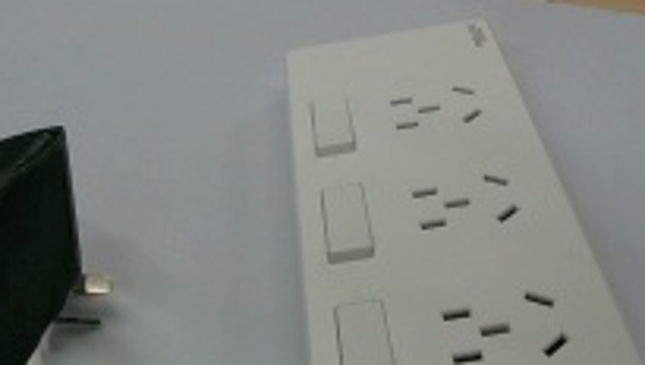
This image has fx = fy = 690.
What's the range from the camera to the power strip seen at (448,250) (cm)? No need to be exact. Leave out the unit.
21
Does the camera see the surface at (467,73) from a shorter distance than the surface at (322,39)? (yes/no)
Yes.
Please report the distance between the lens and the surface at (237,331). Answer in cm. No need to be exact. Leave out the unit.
23
